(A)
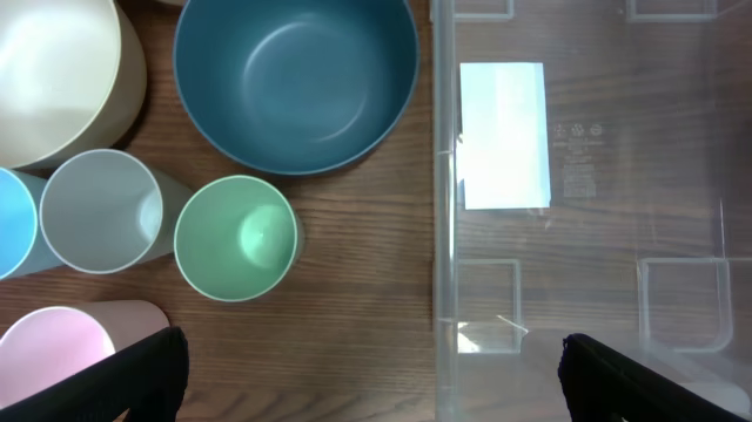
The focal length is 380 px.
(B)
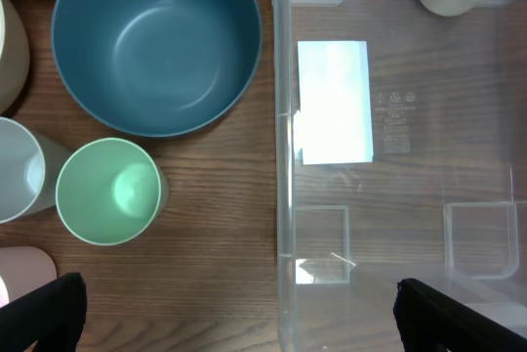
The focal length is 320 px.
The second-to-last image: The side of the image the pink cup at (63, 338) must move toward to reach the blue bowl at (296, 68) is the right.
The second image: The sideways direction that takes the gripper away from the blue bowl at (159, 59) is right.
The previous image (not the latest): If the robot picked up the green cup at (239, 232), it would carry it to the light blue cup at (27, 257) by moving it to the left in the frame.
